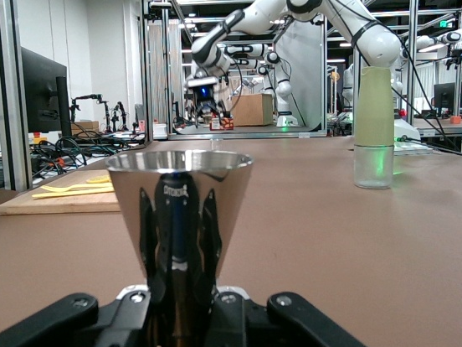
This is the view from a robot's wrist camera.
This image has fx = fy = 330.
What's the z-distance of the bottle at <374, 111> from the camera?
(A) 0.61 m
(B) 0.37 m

(A)

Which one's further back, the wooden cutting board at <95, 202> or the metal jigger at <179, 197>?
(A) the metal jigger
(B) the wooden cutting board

(B)

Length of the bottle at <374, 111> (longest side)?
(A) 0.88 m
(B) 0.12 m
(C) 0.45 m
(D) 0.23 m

(D)

